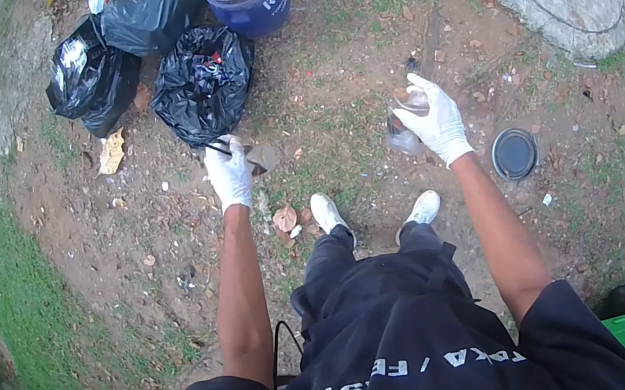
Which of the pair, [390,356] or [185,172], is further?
[185,172]

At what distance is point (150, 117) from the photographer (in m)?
1.613

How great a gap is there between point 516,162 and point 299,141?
111.4 cm

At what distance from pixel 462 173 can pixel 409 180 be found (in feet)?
3.325

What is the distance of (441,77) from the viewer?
1.375 meters

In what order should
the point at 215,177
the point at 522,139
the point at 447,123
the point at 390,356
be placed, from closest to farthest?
the point at 390,356
the point at 447,123
the point at 215,177
the point at 522,139

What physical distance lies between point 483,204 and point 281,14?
1.206m

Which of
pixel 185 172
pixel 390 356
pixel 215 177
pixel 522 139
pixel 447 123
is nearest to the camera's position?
pixel 390 356

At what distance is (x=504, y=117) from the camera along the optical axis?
4.464ft

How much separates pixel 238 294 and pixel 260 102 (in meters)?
1.217

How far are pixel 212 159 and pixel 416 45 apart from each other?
49.07 inches

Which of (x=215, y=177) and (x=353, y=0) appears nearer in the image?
(x=215, y=177)

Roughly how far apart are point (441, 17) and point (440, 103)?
1.203 meters

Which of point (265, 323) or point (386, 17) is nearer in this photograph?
point (265, 323)

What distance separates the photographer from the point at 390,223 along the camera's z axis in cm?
151.4

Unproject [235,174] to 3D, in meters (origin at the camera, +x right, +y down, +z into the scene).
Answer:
(-0.136, -0.034, 0.542)

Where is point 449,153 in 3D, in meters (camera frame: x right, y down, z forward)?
(0.228, -0.068, 0.488)

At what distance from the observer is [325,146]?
1482mm

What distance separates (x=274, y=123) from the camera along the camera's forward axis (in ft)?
4.921

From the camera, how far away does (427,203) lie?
141.7cm

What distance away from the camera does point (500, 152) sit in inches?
53.42

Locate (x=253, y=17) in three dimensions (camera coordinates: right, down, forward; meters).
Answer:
(-0.264, -0.698, 1.105)

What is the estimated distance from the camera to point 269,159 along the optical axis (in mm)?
672
